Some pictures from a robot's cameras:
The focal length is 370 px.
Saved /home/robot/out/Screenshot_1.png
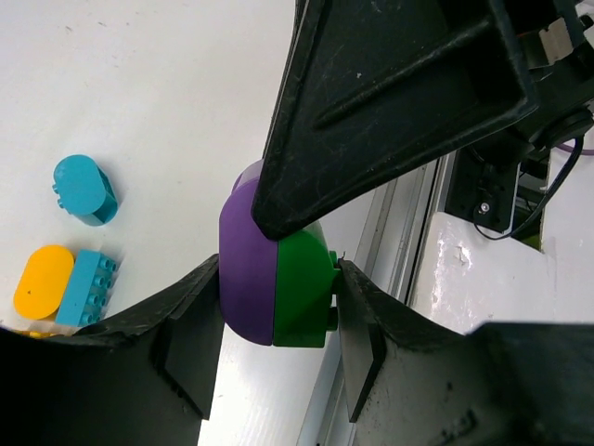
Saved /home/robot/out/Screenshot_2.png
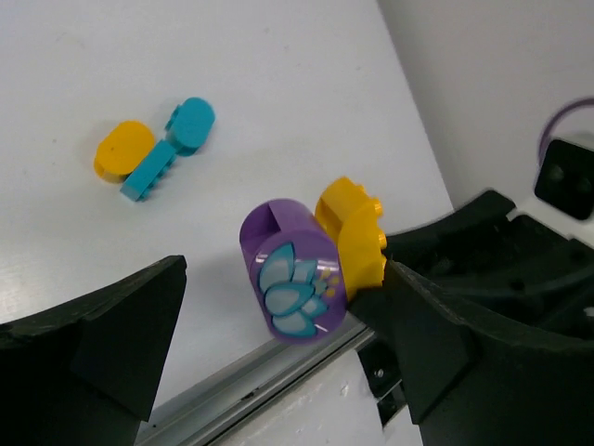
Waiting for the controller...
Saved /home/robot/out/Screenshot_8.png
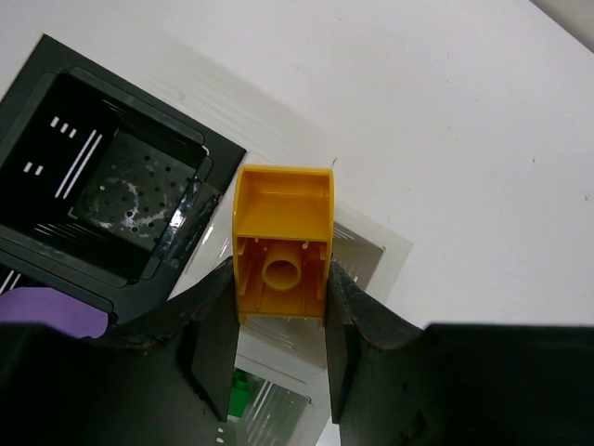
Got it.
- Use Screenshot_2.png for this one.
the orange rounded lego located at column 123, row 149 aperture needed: 0.039 m
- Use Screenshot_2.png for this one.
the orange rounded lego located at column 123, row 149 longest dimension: 0.068 m
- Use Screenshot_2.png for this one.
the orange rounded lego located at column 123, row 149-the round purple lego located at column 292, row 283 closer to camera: the round purple lego
